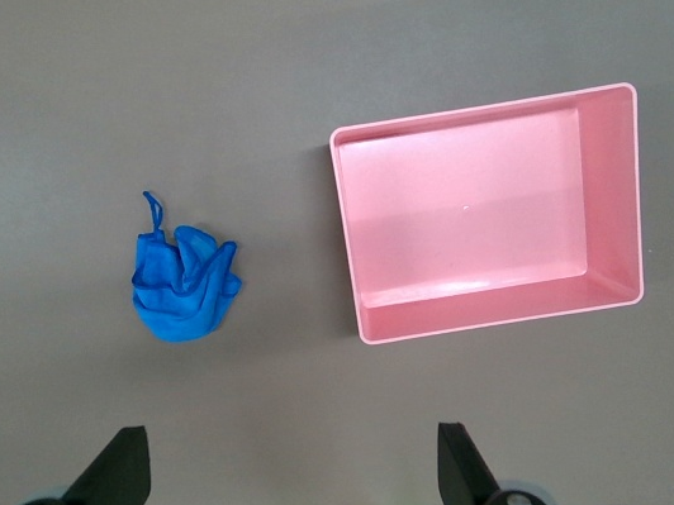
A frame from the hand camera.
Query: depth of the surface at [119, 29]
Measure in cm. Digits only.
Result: 57.0
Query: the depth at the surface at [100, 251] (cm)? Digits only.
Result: 62.5
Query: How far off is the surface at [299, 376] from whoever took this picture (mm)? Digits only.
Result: 663
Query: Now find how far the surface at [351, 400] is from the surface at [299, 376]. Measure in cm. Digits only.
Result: 7.9
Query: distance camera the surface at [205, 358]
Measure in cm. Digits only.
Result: 65.7
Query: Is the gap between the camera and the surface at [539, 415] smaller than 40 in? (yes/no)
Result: yes
